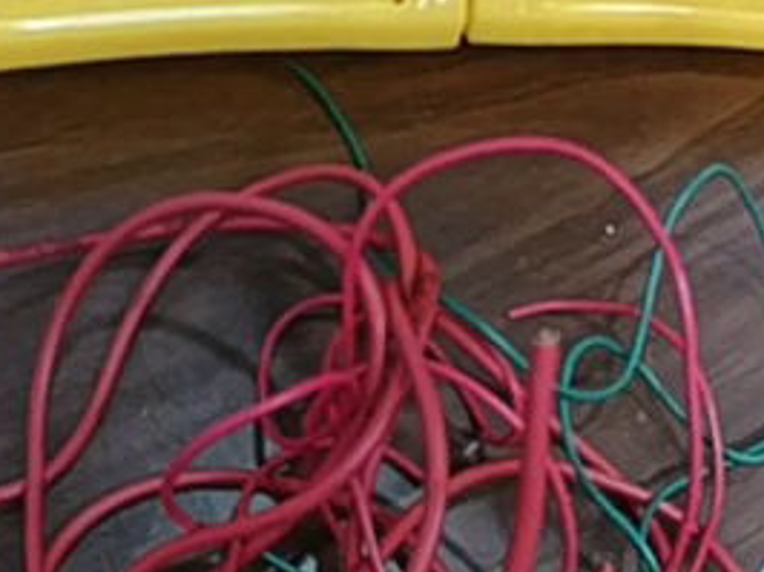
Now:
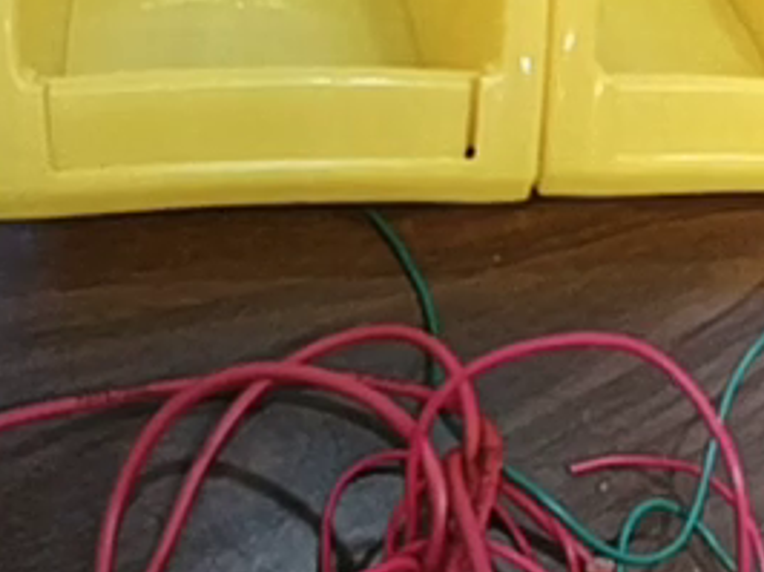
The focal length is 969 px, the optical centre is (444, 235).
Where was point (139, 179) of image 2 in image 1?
[68, 29]
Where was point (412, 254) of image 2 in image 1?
[342, 109]
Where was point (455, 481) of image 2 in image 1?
[393, 303]
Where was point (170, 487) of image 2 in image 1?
[104, 340]
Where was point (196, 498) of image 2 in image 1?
[131, 350]
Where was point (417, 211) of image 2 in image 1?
[347, 69]
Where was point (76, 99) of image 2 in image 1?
out of view
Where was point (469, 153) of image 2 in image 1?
out of view
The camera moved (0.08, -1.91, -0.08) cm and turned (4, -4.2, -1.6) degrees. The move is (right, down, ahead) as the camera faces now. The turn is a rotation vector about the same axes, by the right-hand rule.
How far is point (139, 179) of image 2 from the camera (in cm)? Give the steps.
Same point in image 1: (68, 29)
Lens distortion: too large to triangulate
Depth by eye: about 19.1 cm
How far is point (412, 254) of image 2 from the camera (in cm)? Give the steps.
Same point in image 1: (342, 109)
Lens distortion: small
Corrected for the turn = (342, 109) rotated by (-4, 4.2, 1.6) degrees = (416, 176)
Shift in y = 176 - 254 = -78 px
Pixels from centre = 176 - 235 = -59 px
Depth = (focal length * move down - pixels from centre * move ahead) / shift = (969 * (-1.91) - (-59) * (-0.08)) / (-78) = (-1850.79 - 4.72) / (-78) = -1855.51 / (-78) = 23.8 cm
